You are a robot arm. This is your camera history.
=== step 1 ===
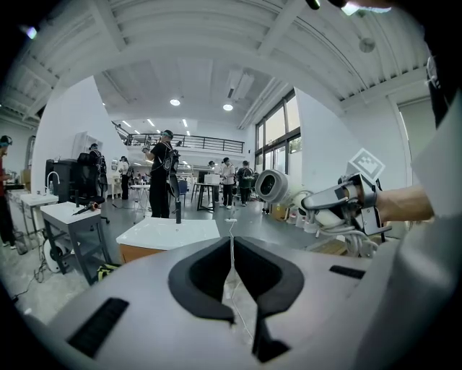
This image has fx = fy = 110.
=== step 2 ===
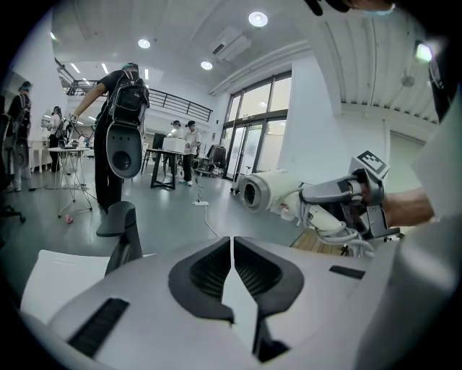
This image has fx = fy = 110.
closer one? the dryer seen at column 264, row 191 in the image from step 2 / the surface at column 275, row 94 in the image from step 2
The dryer seen at column 264, row 191 in the image from step 2 is closest.
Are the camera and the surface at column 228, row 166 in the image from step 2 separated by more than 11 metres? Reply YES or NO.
NO
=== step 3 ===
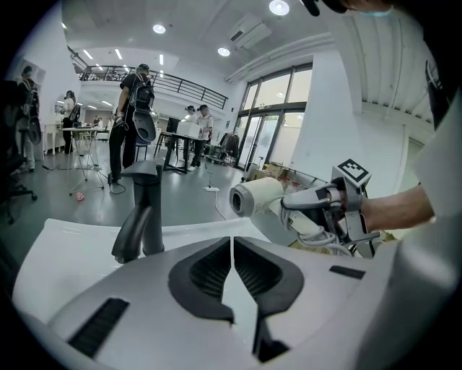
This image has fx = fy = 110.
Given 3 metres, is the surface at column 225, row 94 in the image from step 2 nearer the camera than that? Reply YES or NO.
NO
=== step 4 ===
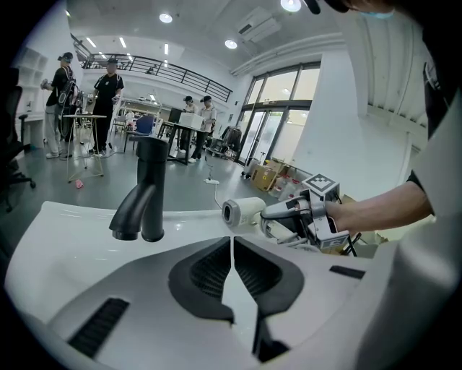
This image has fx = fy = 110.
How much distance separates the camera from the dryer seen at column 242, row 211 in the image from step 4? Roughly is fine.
That's 0.3 metres.
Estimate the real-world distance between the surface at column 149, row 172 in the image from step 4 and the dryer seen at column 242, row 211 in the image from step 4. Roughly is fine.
It's about 0.2 metres.
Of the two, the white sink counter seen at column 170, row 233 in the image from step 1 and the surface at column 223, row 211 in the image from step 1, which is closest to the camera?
The white sink counter seen at column 170, row 233 in the image from step 1 is the nearer one.
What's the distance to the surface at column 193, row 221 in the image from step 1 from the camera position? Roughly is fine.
It's about 0.8 metres away.
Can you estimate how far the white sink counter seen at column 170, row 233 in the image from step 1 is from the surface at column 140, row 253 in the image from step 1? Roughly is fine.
Approximately 0.2 metres.
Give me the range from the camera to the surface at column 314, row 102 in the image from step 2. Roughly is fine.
Somewhere near 1.8 metres.
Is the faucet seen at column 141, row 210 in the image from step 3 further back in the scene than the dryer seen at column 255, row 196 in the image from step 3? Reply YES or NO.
NO
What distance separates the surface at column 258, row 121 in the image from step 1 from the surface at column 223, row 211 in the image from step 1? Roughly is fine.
Roughly 5.3 metres in a straight line.
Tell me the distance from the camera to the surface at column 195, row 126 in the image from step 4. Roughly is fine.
Around 1.9 metres.
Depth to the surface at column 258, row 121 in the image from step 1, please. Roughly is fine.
I'd say 5.6 metres.
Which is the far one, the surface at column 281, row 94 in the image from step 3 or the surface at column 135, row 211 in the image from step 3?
The surface at column 281, row 94 in the image from step 3 is farther.
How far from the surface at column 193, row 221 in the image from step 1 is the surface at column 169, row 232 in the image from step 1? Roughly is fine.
They're about 0.2 metres apart.
